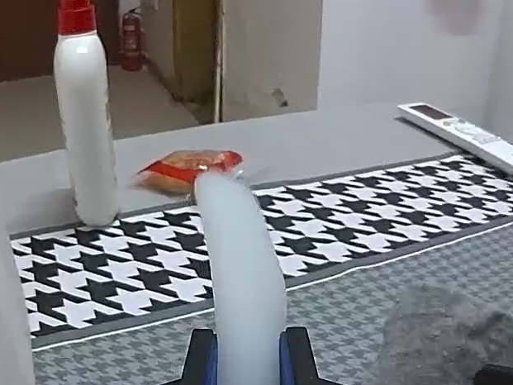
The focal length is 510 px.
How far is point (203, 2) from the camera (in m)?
2.68
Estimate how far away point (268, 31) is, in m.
1.70
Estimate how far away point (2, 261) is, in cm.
23.0
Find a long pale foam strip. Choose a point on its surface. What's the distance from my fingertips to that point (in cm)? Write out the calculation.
Where the fingertips would meet: pixel (246, 344), depth ≈ 13.1 cm
Long pale foam strip: pixel (244, 289), depth ≈ 13.0 cm
Forward = object depth − fingertip depth = 13.0 − 13.1 = -0.1 cm
Right of the fingertips ≈ -0.1 cm
Down from the fingertips ≈ -1.5 cm
Straight-line distance = √(forward² + right² + down²) = √((-0.1)² + (-0.1)² + (-1.5)²) = 1.5 cm
